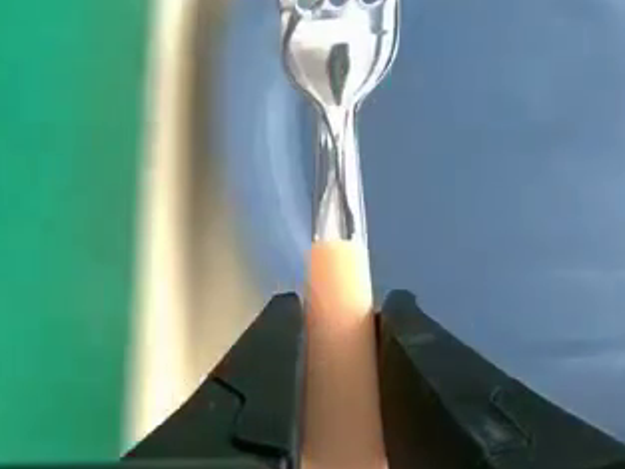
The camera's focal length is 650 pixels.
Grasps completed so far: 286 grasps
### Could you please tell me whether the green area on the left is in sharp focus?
No, the green area on the left looks blurry.

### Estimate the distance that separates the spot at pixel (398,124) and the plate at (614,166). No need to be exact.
9cm.

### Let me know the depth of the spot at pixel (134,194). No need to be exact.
23cm.

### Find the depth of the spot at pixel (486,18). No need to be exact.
26cm.

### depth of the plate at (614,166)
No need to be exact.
25cm.

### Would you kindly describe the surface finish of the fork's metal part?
Shiny and reflective

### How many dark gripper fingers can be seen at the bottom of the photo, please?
Two

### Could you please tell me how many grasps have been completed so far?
286 grasps

